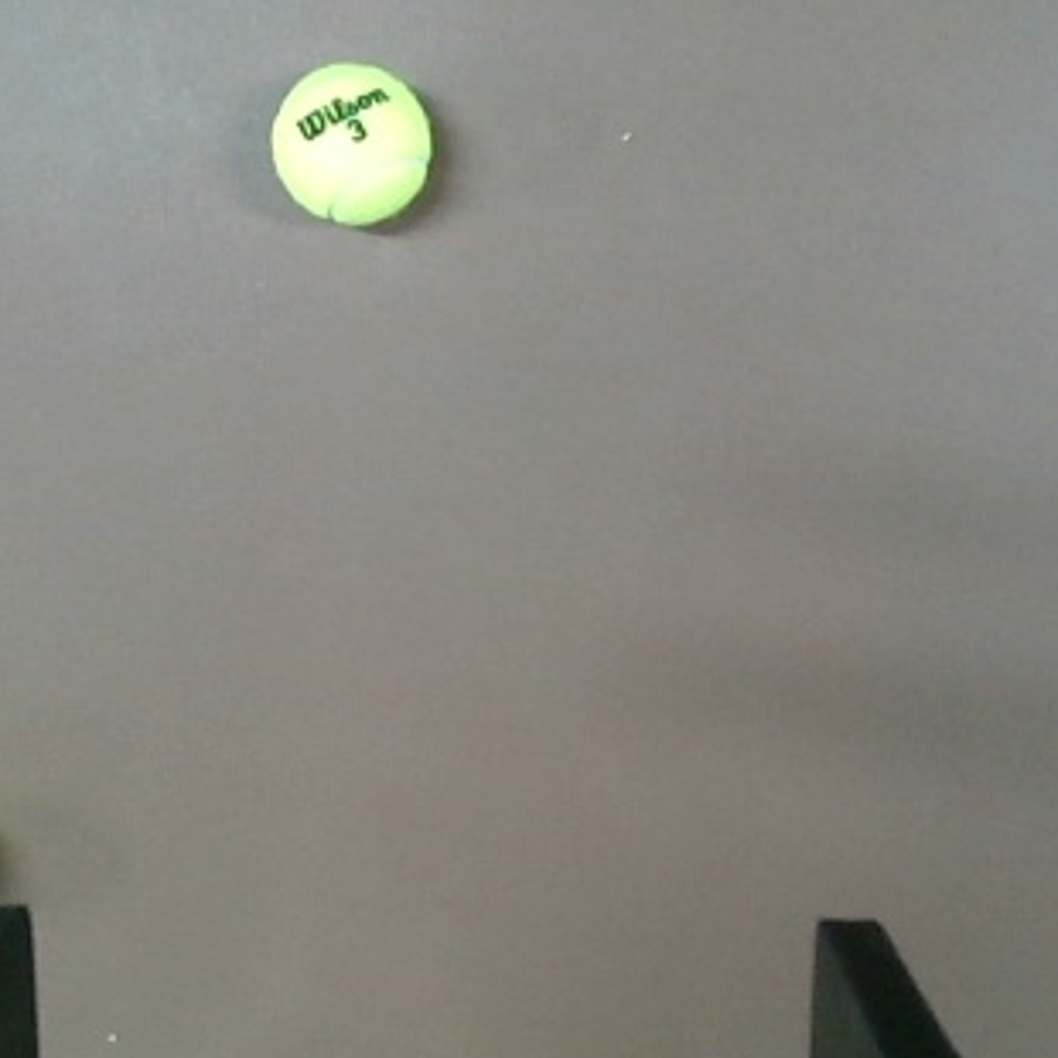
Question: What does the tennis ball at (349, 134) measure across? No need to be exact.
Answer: Roughly 7 centimeters

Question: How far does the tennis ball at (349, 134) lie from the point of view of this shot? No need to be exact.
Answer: Roughly 56 centimeters

